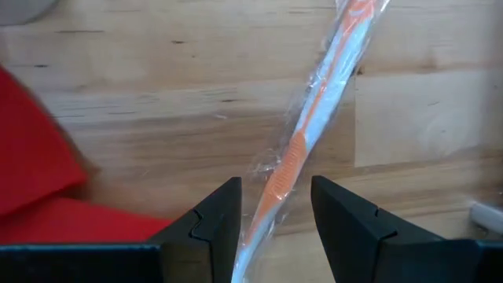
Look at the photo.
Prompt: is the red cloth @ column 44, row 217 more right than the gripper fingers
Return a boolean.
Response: False

